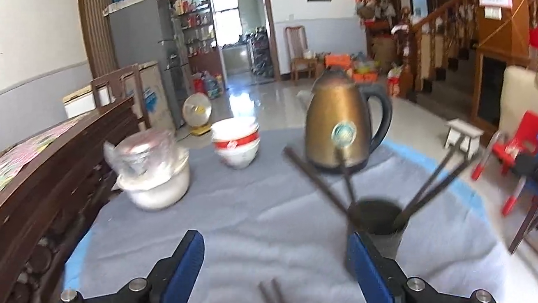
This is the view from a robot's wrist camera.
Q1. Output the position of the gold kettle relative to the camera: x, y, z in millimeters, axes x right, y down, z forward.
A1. (132, -99, 509)

